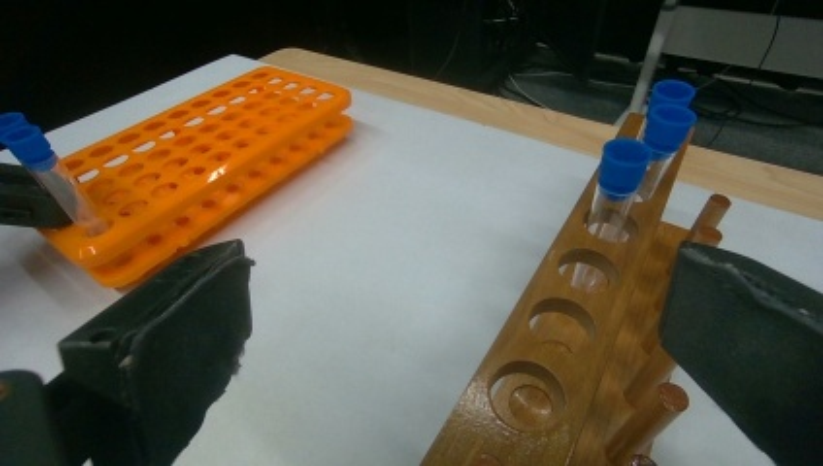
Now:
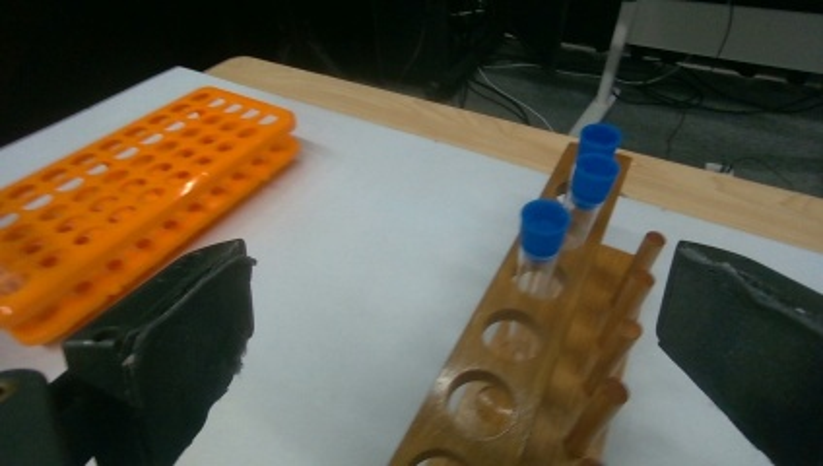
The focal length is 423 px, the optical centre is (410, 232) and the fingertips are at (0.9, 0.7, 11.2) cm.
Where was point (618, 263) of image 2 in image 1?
[672, 236]
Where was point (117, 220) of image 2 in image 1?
[185, 180]
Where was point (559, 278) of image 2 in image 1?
[628, 229]
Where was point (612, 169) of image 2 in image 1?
[687, 117]
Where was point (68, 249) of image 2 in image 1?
[144, 202]
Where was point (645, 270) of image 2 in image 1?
[712, 227]
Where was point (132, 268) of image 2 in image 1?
[198, 226]
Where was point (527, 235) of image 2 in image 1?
[606, 170]
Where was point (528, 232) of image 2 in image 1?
[610, 164]
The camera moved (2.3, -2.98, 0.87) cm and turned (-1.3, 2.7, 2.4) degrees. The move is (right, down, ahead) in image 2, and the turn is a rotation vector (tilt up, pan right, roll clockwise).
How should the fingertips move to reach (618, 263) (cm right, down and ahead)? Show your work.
Same point in image 1: (672, 236)
Lens distortion: small
Corrected for the turn = (672, 236) rotated by (1.3, -2.7, -2.4) degrees = (645, 216)
Disparity in y = 216 − 263 = -47 px
Pixels from centre = 216 − 232 = -16 px
Depth = (focal length × move down − pixels from centre × move ahead) ÷ disparity = (423 × (-2.98) − (-16) × 0.87) ÷ (-47) = (-1260.54 − (-13.92)) ÷ (-47) = -1246.62 ÷ (-47) = 26.5 cm
Right of the camera = (x − centre x) × depth ÷ focal length = (618 − 410) × 26.5 ÷ 423 = 13.0 cm
Down from the camera = (y − centre y) × depth ÷ focal length = (263 − 232) × 26.5 ÷ 423 = 1.9 cm
From the fingertips = (right, down, depth) − fingertips = (13.0, 1.9, 26.5) − (0.9, 0.7, 11.2) = (12.1, 1.2, 15.3) cm
If I closed now, would that point be between the fingertips? no
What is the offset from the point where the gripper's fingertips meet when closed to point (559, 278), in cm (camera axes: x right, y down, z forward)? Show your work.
Same point in image 1: (628, 229)
Lens distortion: small
Corrected for the turn = (628, 229) rotated by (1.3, -2.7, -2.4) degrees = (603, 211)
Disparity in y = 211 − 278 = -67 px
Pixels from centre = 211 − 232 = -21 px
Depth = (focal length × move down − pixels from centre × move ahead) ÷ disparity = (423 × (-2.98) − (-21) × 0.87) ÷ (-67) = (-1260.54 − (-18.27)) ÷ (-67) = -1242.27 ÷ (-67) = 18.5 cm
Right of the camera = (x − centre x) × depth ÷ focal length = (559 − 410) × 18.5 ÷ 423 = 6.5 cm
Down from the camera = (y − centre y) × depth ÷ focal length = (278 − 232) × 18.5 ÷ 423 = 2.0 cm
From the fingertips = (right, down, depth) − fingertips = (6.5, 2.0, 18.5) − (0.9, 0.7, 11.2) = (5.6, 1.3, 7.3) cm
If I closed now, would that point be between the fingertips? no
